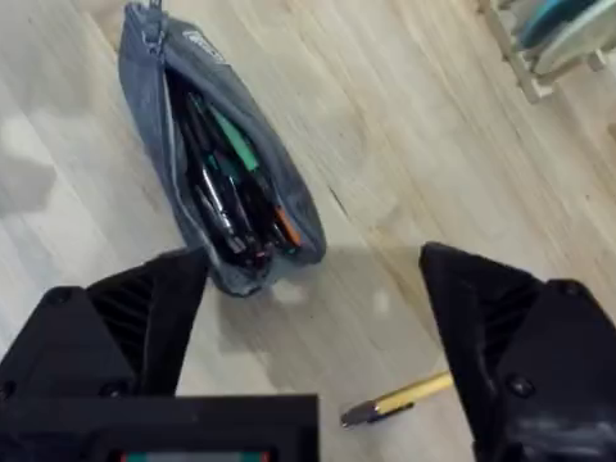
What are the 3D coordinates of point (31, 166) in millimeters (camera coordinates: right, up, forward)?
(-230, 54, 392)

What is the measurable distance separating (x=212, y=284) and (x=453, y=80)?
0.911 ft

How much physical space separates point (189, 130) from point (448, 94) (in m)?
0.228

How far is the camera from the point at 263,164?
0.357m

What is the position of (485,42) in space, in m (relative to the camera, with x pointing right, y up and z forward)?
(0.160, 0.169, 0.419)

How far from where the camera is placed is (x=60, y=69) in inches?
15.51

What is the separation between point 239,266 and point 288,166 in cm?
8.6

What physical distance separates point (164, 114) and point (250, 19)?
0.145 m

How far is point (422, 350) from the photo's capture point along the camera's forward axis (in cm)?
41.1

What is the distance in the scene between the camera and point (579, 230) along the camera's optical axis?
0.422 metres

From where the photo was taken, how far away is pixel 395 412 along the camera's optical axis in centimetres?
40.2

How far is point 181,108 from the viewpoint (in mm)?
345

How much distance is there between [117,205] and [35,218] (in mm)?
67

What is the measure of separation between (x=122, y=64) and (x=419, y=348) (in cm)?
34.1

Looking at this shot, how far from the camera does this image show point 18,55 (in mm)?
392

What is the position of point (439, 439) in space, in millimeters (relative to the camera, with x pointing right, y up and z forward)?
(115, -182, 411)

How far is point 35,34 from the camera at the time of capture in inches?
15.46

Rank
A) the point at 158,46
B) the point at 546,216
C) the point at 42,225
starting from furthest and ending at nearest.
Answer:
the point at 546,216 > the point at 42,225 > the point at 158,46

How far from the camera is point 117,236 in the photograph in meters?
0.396

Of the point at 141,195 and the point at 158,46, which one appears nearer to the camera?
the point at 158,46

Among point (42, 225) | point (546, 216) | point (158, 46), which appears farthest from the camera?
point (546, 216)

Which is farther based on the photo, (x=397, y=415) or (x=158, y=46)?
(x=397, y=415)

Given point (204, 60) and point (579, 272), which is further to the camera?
point (579, 272)
